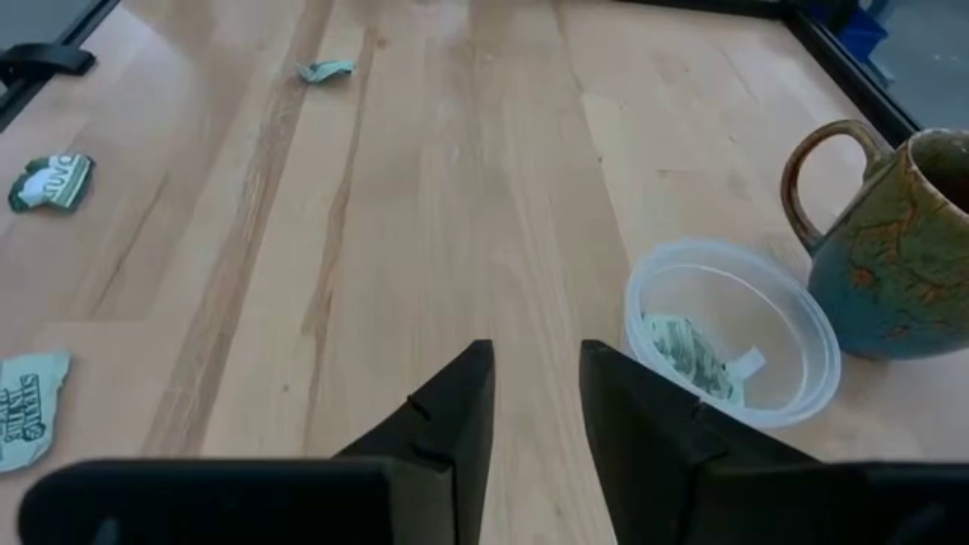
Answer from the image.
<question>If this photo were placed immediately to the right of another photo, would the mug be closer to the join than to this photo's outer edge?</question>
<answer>no</answer>
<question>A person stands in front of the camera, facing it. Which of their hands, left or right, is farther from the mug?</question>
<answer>right</answer>
